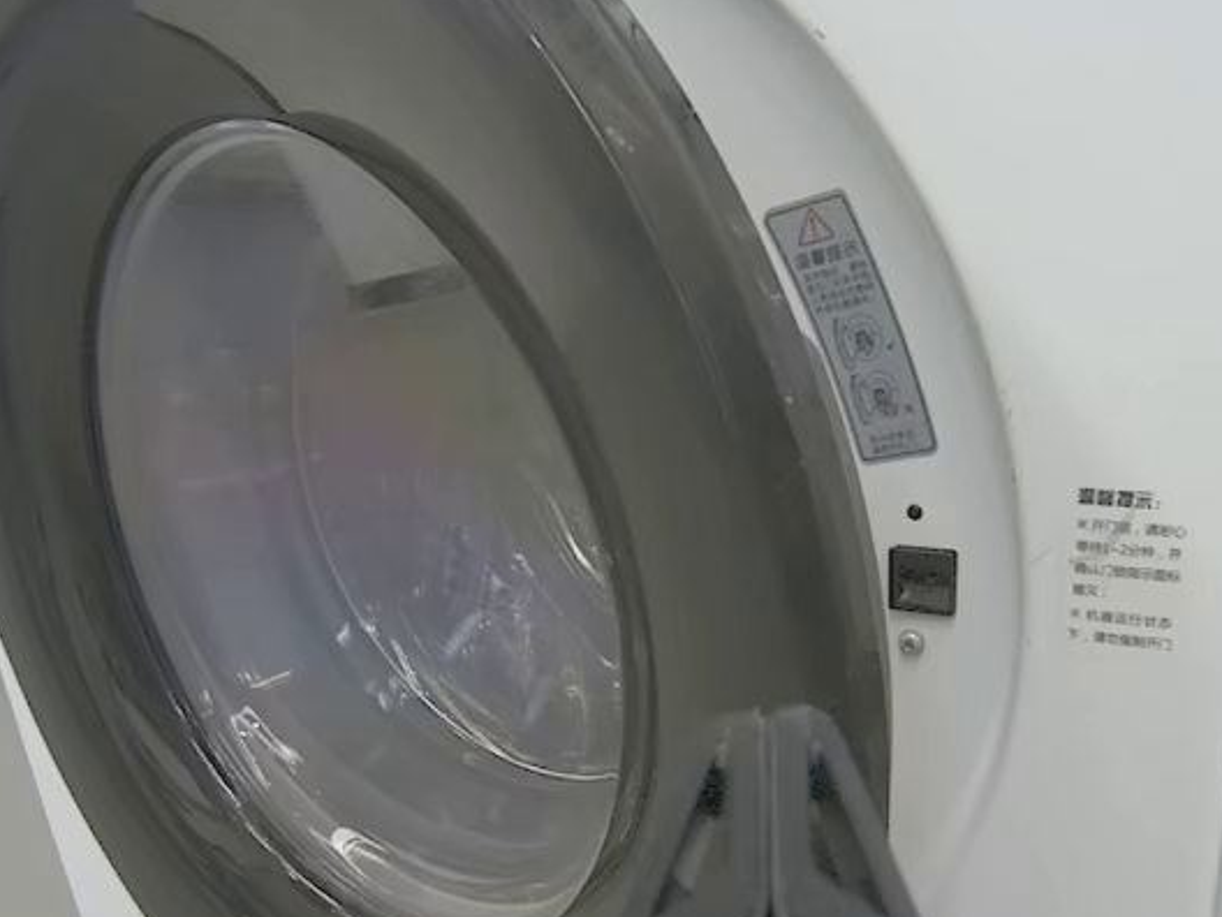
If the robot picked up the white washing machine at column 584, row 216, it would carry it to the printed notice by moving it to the right in the frame.
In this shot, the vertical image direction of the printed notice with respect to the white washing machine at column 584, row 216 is down.
